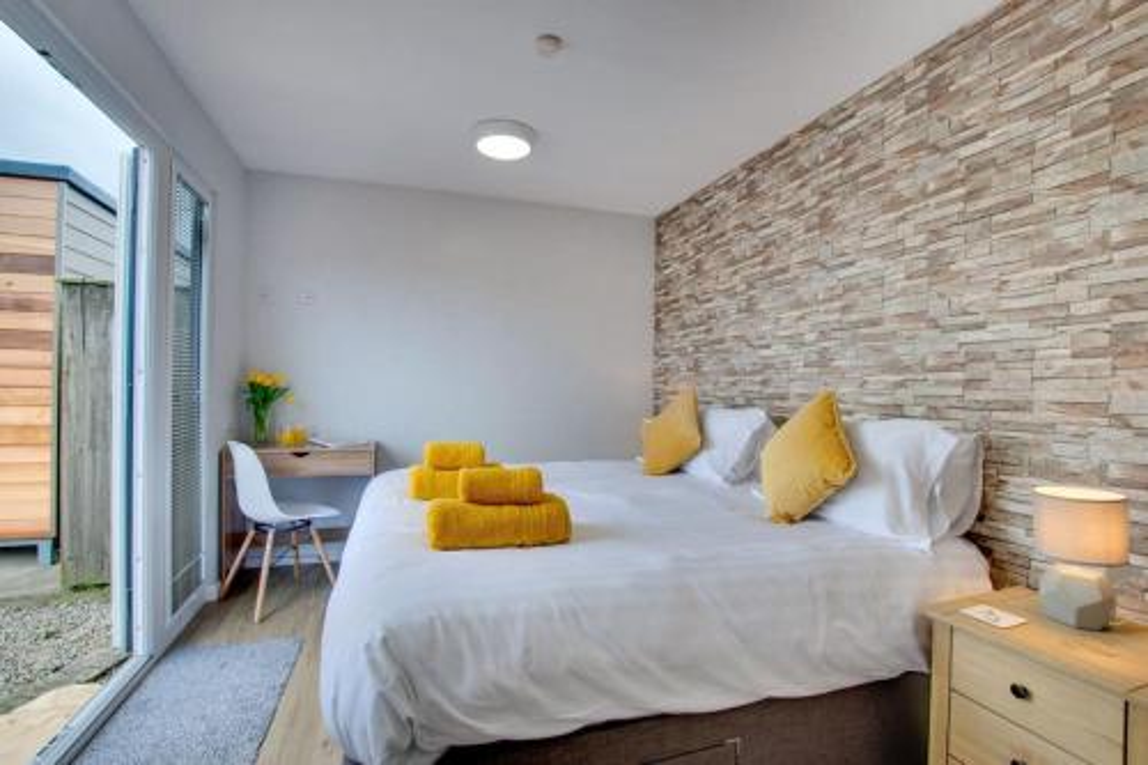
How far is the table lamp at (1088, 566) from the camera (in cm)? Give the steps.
Edges: (1081, 485), (1081, 629)
Actual size: about 36.2 cm
Size in the image = 629 - 485 = 144 px
Focal length: about 550 px
Distance from the camera = focal length * actual size / size in the image = 550 * 36.2 / 144 = 138.3 cm
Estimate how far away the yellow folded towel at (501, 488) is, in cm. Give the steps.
Edges: (458, 485), (543, 485)
Actual size: about 27.7 cm
Size in the image = 543 - 458 = 85 px
Distance from the camera = focal length * actual size / size in the image = 550 * 27.7 / 85 = 179.2 cm
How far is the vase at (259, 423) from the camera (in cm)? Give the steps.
Edges: (259, 407), (262, 444)
Actual size: about 23.3 cm
Size in the image = sqrt((262 - 259)^2 + (444 - 407)^2) = 37 px
Distance from the camera = focal length * actual size / size in the image = 550 * 23.3 / 37 = 346.4 cm
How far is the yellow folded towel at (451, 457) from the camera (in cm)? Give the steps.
Edges: (422, 456), (486, 456)
Actual size: about 29.2 cm
Size in the image = 486 - 422 = 64 px
Distance from the camera = focal length * actual size / size in the image = 550 * 29.2 / 64 = 250.9 cm
